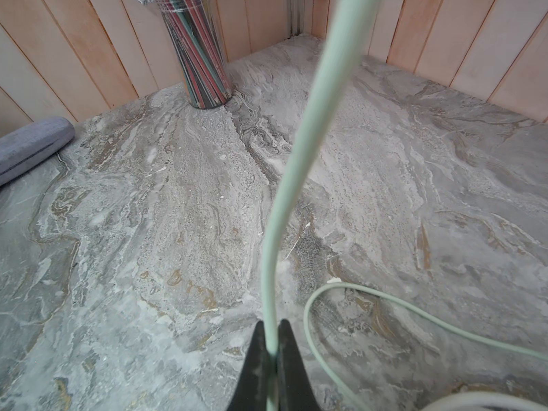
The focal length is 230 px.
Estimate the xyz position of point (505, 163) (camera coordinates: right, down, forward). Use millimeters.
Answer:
(280, -48, 282)

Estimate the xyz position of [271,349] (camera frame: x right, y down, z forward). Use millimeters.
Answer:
(-1, 45, 78)

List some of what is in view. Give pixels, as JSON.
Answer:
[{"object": "cord", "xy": [289, 171]}]

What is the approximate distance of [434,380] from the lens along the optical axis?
17.0 centimetres

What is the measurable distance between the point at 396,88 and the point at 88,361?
52.4 centimetres

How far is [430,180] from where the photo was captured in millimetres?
276

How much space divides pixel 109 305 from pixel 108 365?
5.0 cm

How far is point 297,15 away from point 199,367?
2.448 feet

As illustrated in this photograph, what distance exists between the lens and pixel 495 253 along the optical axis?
0.722ft

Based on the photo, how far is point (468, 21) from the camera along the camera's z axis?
1.195 feet

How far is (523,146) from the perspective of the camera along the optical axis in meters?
0.295

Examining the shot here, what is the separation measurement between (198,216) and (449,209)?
0.280 metres

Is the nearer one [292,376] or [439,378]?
[292,376]

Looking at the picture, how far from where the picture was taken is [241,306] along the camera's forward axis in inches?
8.26

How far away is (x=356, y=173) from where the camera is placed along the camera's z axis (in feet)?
0.957

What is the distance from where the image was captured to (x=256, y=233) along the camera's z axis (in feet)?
0.827

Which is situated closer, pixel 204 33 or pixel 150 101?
pixel 204 33

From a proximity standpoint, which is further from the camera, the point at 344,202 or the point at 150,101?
the point at 150,101
